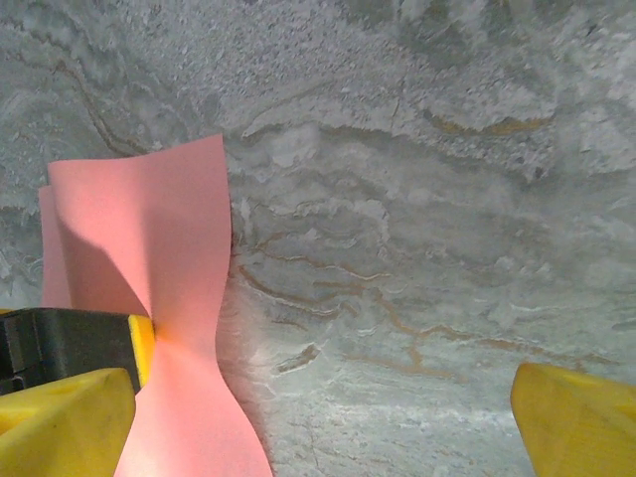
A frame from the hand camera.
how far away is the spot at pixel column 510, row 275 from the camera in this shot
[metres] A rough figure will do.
0.13 metres
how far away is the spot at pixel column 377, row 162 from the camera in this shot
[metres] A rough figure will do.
0.15 metres
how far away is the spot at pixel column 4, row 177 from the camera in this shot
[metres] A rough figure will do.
0.28 metres
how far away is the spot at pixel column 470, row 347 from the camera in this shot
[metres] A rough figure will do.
0.14 metres
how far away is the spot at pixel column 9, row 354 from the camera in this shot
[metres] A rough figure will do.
0.14 metres
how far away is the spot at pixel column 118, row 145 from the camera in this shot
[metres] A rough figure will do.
0.22 metres
